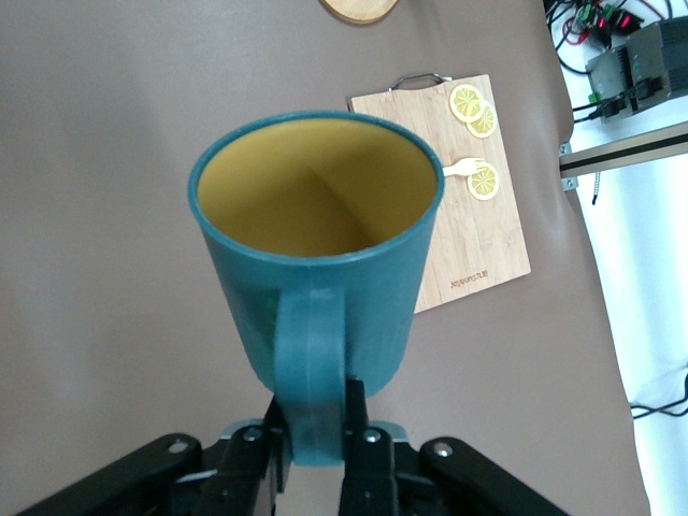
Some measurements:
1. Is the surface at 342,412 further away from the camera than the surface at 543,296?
nope
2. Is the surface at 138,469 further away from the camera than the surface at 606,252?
nope
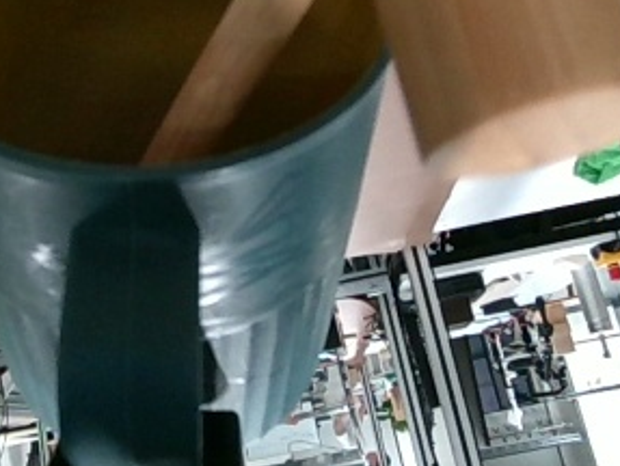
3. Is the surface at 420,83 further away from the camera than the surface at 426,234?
nope
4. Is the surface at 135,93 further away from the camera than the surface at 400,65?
yep
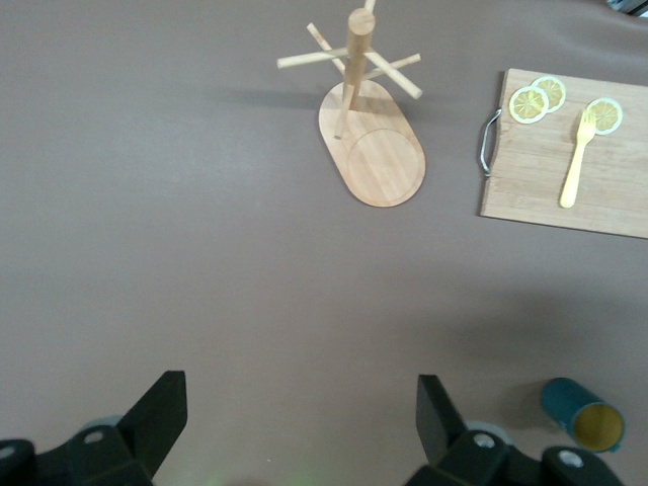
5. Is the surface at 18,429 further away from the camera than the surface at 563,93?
yep
